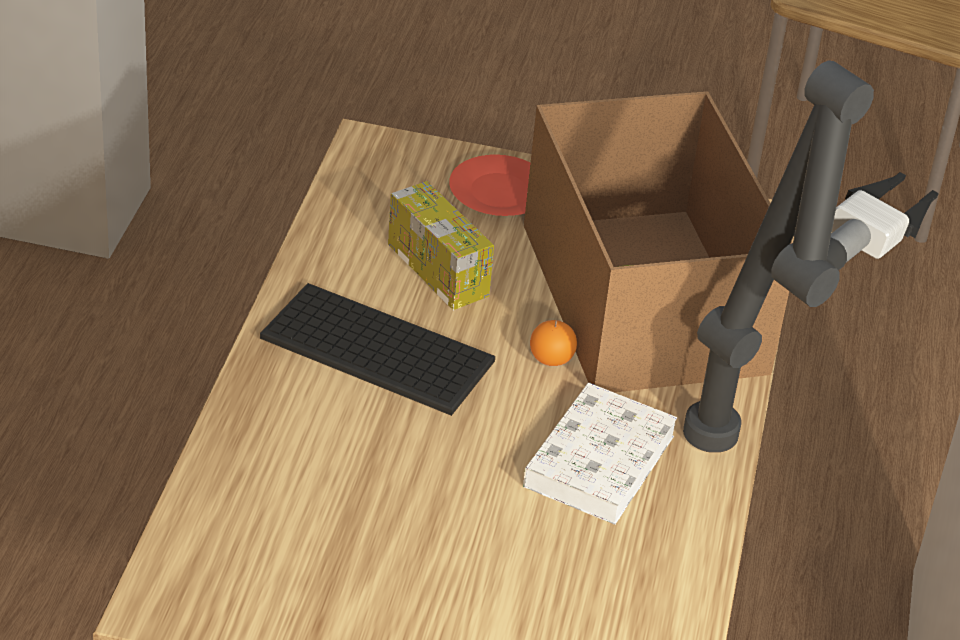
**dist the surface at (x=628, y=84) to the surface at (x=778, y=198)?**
approximately 221 centimetres

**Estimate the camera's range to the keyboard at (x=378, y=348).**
approximately 295 centimetres

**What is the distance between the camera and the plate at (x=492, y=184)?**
approximately 328 centimetres

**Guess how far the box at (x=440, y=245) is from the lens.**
approximately 301 centimetres

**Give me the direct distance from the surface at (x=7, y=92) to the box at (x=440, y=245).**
approximately 135 centimetres

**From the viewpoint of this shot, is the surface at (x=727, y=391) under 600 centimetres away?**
yes

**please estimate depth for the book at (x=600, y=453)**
approximately 279 centimetres

